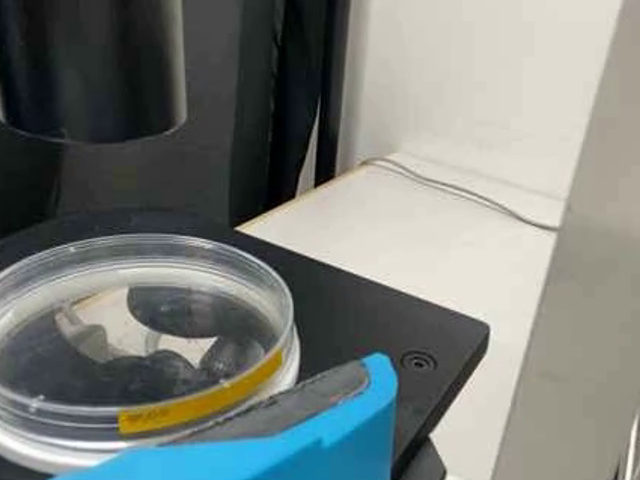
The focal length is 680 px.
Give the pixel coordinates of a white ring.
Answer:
[8, 432]

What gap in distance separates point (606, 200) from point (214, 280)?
0.528ft

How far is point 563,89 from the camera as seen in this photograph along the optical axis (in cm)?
86.0

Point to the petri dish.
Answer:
(128,325)

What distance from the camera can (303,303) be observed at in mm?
265

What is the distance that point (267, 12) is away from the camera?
3.186 feet

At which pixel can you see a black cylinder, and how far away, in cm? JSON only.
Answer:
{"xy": [85, 30], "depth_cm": 15.6}

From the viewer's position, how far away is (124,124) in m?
0.168

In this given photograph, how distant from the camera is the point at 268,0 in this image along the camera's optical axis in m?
0.967

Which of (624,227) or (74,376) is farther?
(74,376)

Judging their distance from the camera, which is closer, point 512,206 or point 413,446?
point 413,446

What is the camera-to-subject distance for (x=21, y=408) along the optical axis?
180 millimetres

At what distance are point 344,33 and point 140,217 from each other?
2.229 feet

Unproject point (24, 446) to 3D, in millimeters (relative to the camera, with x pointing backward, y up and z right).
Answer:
(-182, -54, -77)

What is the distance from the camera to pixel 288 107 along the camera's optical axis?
100.2 cm

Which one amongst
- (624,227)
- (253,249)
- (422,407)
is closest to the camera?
(624,227)

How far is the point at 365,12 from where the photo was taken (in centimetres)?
95.2

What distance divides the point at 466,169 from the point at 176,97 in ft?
2.674

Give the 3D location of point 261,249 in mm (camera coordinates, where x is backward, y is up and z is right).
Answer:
(-303, -4, -26)

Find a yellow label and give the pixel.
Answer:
(205, 394)
